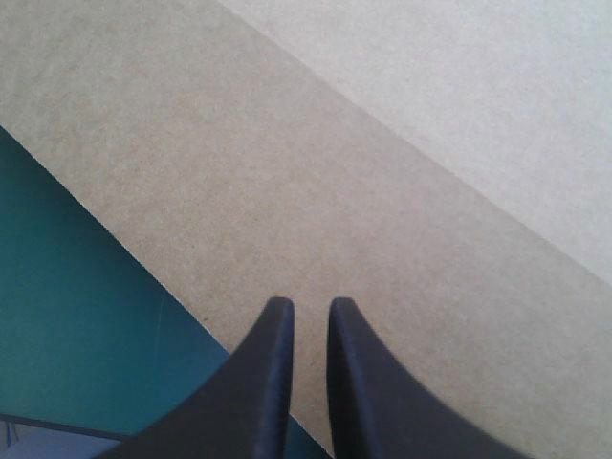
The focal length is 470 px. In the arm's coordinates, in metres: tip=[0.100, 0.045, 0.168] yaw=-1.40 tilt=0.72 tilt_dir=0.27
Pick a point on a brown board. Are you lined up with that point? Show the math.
Brown board: pixel (288, 163)
Where the gripper would land if it went straight down: (314, 337)
Offset right in the image ≈ -0.010 m
Offset up in the image ≈ 0.056 m
Image right, in the arm's axes = (cos(yaw), sin(yaw)) = (cos(-1.40), sin(-1.40)) = (0.170, -0.985)
Image up, in the arm's axes = (-sin(yaw), cos(yaw)) = (0.985, 0.170)
Move = offset right · image right + offset up · image up = -0.010 · (0.170, -0.985) + 0.056 · (0.985, 0.170) = (0.053, 0.019) m
New position = tip + move = (0.100, 0.045) + (0.053, 0.019) = (0.153, 0.064) m
Length of the move = √(0.053² + 0.019²) = 0.056 m
Lined up (within 0.02 m)? 0.056 ≥ 0.02, so no
